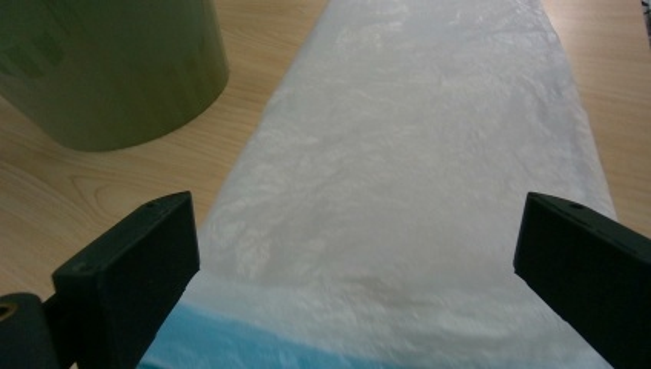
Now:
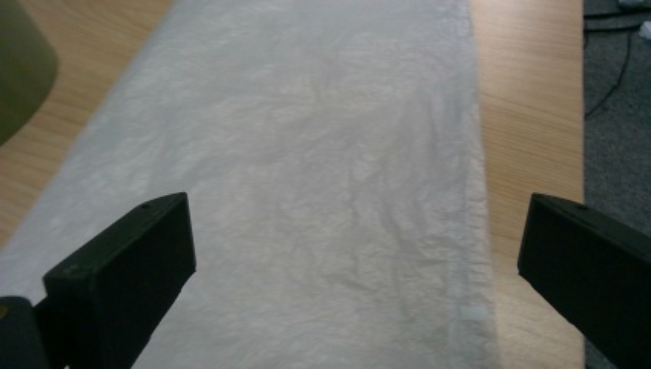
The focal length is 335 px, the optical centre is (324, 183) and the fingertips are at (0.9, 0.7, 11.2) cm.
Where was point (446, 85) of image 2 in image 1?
[543, 75]
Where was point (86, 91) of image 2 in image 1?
[254, 81]
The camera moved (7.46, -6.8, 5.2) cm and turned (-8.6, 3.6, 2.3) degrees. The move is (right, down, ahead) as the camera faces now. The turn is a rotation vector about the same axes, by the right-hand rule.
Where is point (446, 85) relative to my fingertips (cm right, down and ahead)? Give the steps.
In image 1: (543, 75)
Lens distortion: small
Without the rotation = (543, 75) rotated by (8.6, -3.6, -2.3) degrees = (521, 13)
Shift in x = 521 − 446 = 75 px
Pixels from centre = 521 − 324 = 197 px
Depth = (focal length × move right − pixels from centre × move ahead) ÷ shift = (335 × 7.46 − 197 × 5.2) ÷ 75 = (2499.1 − 1024.4) ÷ 75 = 1474.7 ÷ 75 = 19.7 cm
Right of the camera = (x − centre x) × depth ÷ focal length = (446 − 324) × 19.7 ÷ 335 = 7.2 cm
Down from the camera = (y − centre y) × depth ÷ focal length = (85 − 183) × 19.7 ÷ 335 = -5.8 cm
From the fingertips = (right, down, depth) − fingertips = (7.2, -5.8, 19.7) − (0.9, 0.7, 11.2) = (6.3, -6.5, 8.5) cm
Would closing now pinch that exact spot? no
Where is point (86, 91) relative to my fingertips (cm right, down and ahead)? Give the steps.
In image 1: (254, 81)
Lens distortion: small
Without the rotation = (254, 81) rotated by (8.6, -3.6, -2.3) degrees = (221, 24)
Shift in x = 221 − 86 = 135 px
Pixels from centre = 221 − 324 = -103 px
Depth = (focal length × move right − pixels from centre × move ahead) ÷ shift = (335 × 7.46 − (-103) × 5.2) ÷ 135 = (2499.1 − (-535.6)) ÷ 135 = 3034.7 ÷ 135 = 22.5 cm
Right of the camera ≈ -16.2 cm
Down from the camera ≈ -6.3 cm
From the fingertips = (right, down, depth) − fingertips = (-16.2, -6.3, 22.5) − (0.9, 0.7, 11.2) = (-17.1, -7.0, 11.3) cm
Would closing now pinch that exact spot? no
